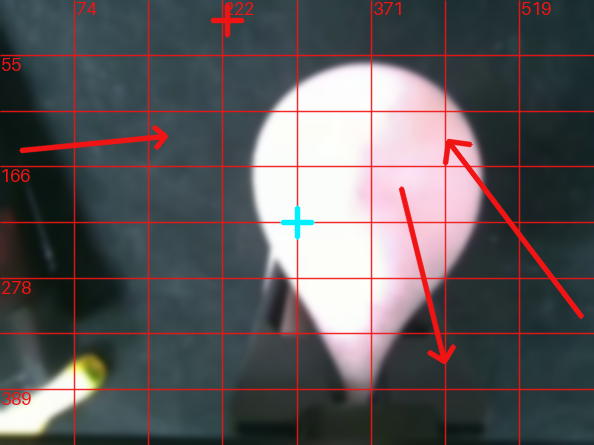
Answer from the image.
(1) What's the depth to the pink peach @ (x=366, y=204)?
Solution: 76 mm
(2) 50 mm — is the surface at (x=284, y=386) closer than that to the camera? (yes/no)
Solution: no
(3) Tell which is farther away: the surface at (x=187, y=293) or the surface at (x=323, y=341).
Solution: the surface at (x=187, y=293)
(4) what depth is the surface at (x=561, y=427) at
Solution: 164 mm
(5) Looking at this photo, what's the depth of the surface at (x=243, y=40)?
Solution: 97 mm
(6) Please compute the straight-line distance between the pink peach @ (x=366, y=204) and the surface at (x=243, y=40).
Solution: 53 mm
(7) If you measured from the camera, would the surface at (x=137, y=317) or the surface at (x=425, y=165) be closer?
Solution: the surface at (x=425, y=165)
